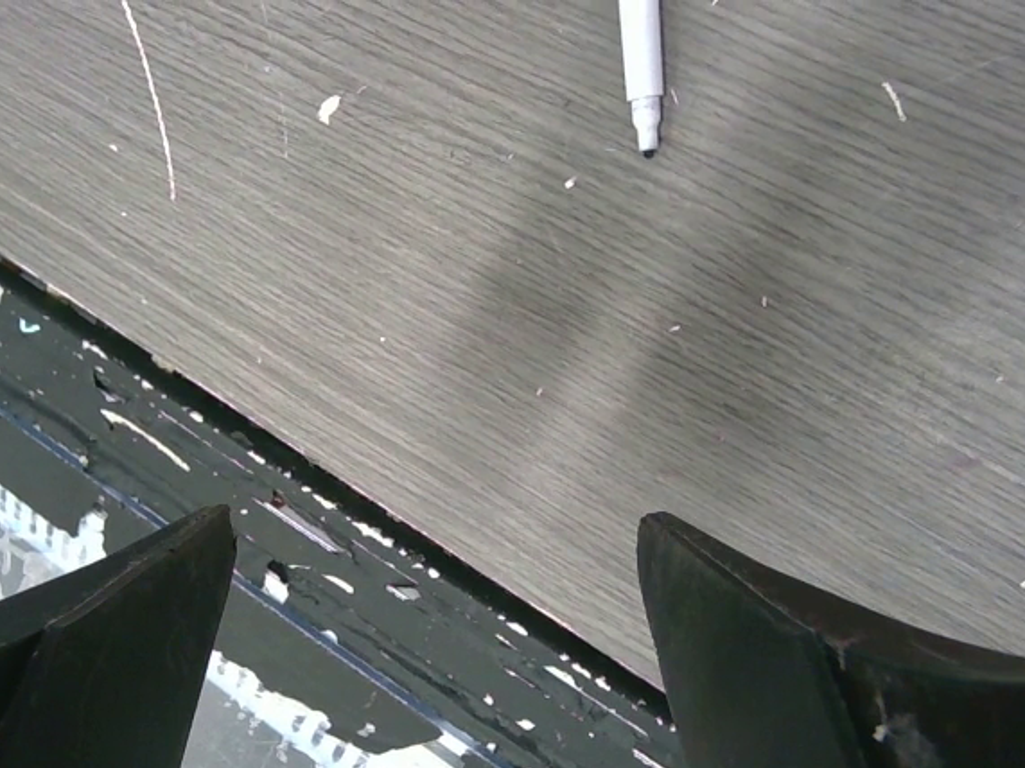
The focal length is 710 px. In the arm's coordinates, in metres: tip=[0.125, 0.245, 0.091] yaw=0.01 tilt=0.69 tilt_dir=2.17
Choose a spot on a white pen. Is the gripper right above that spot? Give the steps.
White pen: at (641, 45)
Where the gripper would land: (545, 421)
Offset right in the image ~ 0.023 m
Offset up in the image ~ 0.102 m
Image right, in the arm's axes = (cos(yaw), sin(yaw)) = (cos(0.01), sin(0.01)) = (1.000, 0.010)
Image up, in the arm's axes = (-sin(yaw), cos(yaw)) = (-0.010, 1.000)
Move = offset right * image right + offset up * image up = 0.023 * (1.000, 0.010) + 0.102 * (-0.010, 1.000) = (0.022, 0.102) m
New position = tip + move = (0.125, 0.245) + (0.022, 0.102) = (0.147, 0.347) m
Distance to move = sqrt(0.022**2 + 0.102**2) = 0.104 m
Lined up (within 0.02 m)? 0.104 >= 0.02, so no
